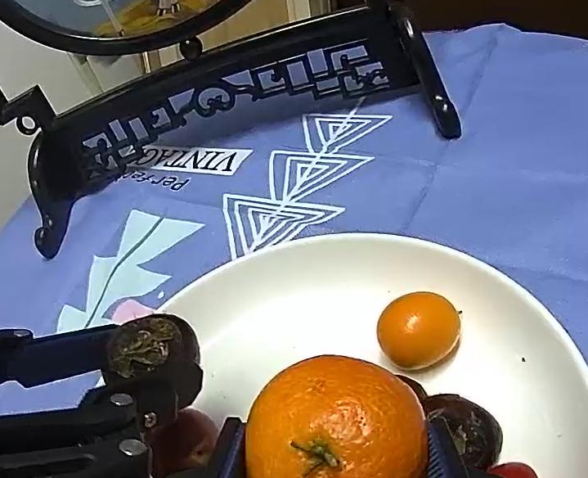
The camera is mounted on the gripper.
The scene depth at the spot at pixel (437,301) is 22 cm.
Seen from the camera, the spot at pixel (153,188) lies at a depth of 44 cm.
The spot at pixel (329,245) appears at a camera distance of 28 cm.
The z-distance from the camera to the spot at pixel (521,360) is 21 cm.
The segment joining the spot at pixel (521,360) and the spot at pixel (450,372) has a length of 4 cm.
In the real scene, the spot at pixel (448,355) and the spot at pixel (153,188) are separated by 31 cm, point to point.
A string stretched from the spot at pixel (271,469) to the spot at pixel (437,301) would measure 15 cm.
From the viewpoint of this photo, the spot at pixel (450,372) is 23 cm away.
